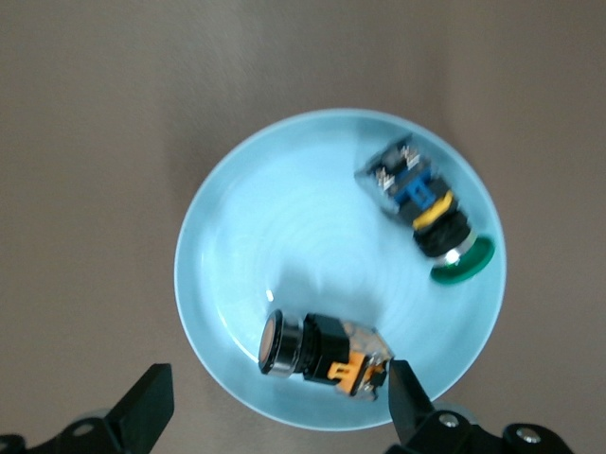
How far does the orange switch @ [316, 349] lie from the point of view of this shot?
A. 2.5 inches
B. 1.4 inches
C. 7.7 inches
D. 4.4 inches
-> C.
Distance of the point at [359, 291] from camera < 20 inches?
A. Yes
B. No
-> A.
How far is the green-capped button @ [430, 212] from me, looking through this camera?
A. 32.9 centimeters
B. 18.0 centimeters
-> B.
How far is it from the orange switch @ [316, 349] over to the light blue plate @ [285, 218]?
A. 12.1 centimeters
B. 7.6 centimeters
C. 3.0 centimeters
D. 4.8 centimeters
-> B.
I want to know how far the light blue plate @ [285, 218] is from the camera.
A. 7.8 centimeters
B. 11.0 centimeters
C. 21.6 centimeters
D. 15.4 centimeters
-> C.
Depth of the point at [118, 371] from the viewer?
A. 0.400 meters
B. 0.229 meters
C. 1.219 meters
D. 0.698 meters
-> B.
